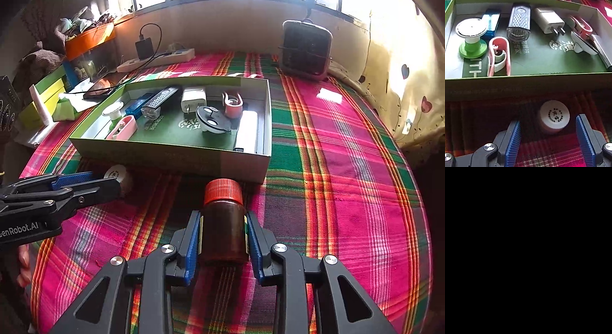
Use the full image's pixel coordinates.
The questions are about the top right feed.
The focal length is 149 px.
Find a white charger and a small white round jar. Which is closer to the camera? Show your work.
White charger: pixel (550, 19), depth ≈ 19.6 cm
Small white round jar: pixel (554, 116), depth ≈ 12.1 cm
Compare the depths: 12.1 < 19.6
Closer to the camera: small white round jar
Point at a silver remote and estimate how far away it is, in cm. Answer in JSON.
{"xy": [518, 22], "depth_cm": 16.7}
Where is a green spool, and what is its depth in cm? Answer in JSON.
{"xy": [472, 36], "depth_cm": 12.2}
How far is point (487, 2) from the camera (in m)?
0.18
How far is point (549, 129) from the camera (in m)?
0.12
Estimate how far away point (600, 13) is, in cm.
23.6
